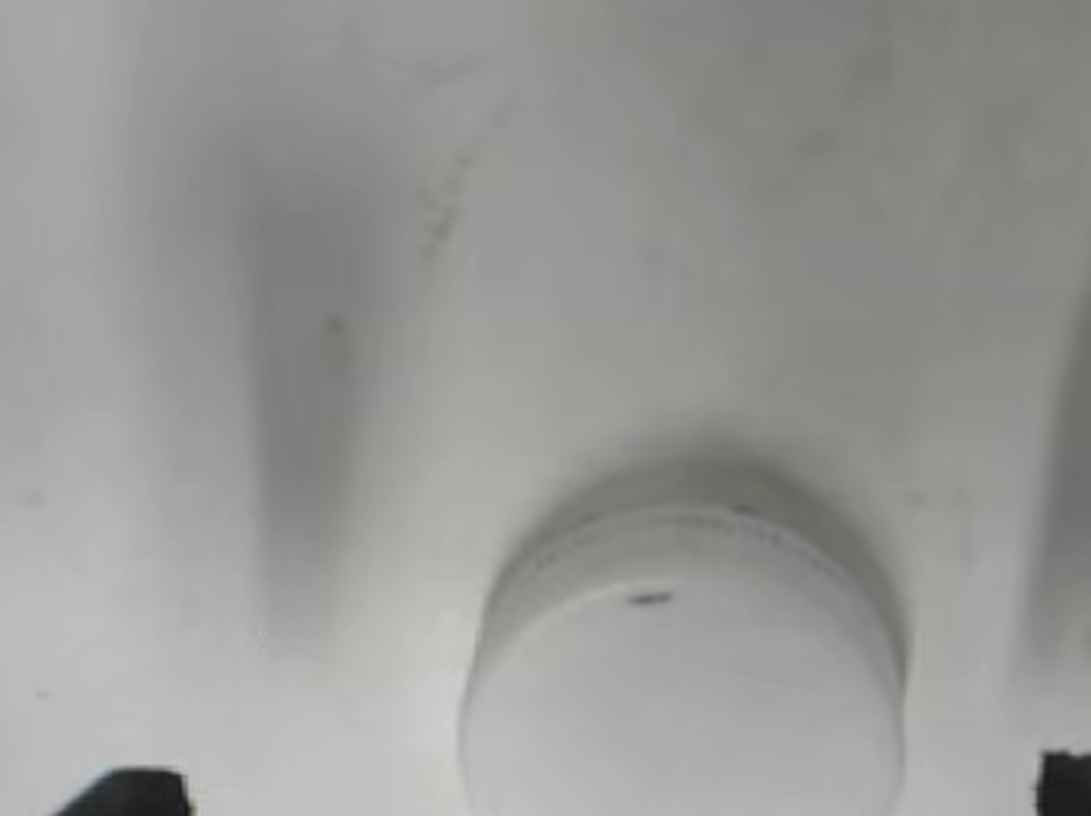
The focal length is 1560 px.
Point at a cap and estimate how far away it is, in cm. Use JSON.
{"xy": [684, 706], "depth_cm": 13.6}
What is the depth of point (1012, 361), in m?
0.127
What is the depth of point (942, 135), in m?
0.119
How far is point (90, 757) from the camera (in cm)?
15.2
